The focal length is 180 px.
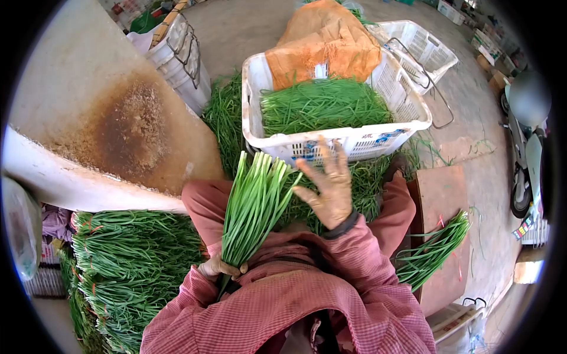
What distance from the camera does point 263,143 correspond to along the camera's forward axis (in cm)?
51.6

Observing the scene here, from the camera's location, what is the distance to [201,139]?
0.68 metres

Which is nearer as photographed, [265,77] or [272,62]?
[272,62]

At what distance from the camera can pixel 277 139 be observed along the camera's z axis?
50.5cm

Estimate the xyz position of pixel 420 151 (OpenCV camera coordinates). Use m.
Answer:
(0.808, -0.157, 0.789)

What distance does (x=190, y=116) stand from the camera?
0.62 meters

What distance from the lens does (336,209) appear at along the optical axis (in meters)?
0.28

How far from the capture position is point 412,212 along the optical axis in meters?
0.39

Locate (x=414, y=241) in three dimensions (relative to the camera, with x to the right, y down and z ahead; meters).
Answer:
(0.589, 0.272, 0.582)

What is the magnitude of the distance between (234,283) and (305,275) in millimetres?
176

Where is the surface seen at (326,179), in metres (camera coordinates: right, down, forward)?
(0.076, 0.001, 0.282)

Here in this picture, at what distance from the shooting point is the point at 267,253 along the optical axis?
407 millimetres

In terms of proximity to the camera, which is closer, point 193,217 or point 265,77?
point 193,217

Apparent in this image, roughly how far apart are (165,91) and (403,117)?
3.093 ft

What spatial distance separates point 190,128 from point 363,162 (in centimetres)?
78.1

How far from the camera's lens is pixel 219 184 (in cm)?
51.5

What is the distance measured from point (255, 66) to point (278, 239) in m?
0.70

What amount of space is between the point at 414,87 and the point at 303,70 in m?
0.51

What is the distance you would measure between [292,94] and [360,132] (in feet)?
1.36

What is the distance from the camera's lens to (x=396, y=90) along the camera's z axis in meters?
0.61
